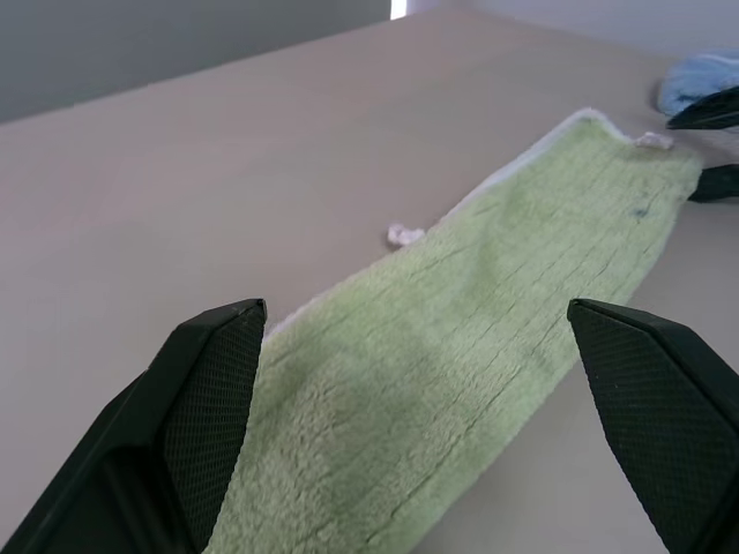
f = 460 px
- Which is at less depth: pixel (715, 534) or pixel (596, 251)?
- pixel (715, 534)
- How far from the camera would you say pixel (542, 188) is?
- 12.5 inches
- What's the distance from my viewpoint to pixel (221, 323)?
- 3.1 inches
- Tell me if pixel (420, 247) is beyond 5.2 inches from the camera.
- yes
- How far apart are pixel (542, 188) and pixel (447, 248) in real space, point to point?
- 4.0 inches
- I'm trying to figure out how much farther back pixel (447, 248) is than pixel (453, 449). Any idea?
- 3.6 inches
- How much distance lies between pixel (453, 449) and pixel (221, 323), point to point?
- 5.0 inches
